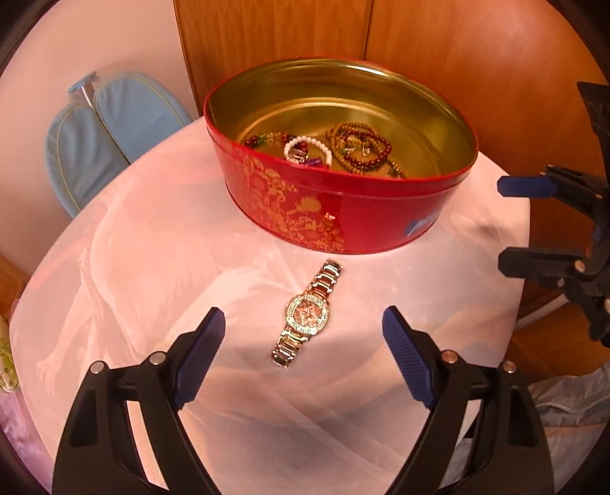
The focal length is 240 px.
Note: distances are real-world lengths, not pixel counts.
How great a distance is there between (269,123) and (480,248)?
29.6 cm

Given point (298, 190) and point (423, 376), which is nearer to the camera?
point (423, 376)

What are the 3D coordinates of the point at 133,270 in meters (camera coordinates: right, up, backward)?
(-0.158, -0.020, -0.176)

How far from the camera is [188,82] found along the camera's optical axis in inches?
27.68

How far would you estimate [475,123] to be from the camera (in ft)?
0.982

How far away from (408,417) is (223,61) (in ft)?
2.931

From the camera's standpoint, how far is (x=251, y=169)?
0.141m

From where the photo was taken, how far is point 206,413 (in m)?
0.125

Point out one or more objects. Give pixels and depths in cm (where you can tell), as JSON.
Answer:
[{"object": "white cloth", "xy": [152, 266], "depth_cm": 17.9}, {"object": "round red tin", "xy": [305, 205], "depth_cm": 14.7}, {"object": "blue padded chair", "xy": [111, 126]}]

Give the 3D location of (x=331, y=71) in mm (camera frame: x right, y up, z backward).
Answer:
(40, 253, -260)

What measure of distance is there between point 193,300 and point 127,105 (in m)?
0.587

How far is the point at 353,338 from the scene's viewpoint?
6.15 inches

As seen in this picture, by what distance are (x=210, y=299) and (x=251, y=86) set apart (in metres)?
0.249

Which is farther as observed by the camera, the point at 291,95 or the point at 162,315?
the point at 291,95

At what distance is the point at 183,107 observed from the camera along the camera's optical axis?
48.8 centimetres

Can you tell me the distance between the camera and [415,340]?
3.12 inches

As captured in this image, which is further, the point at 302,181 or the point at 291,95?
the point at 291,95

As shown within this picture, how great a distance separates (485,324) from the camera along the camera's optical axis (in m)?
0.156
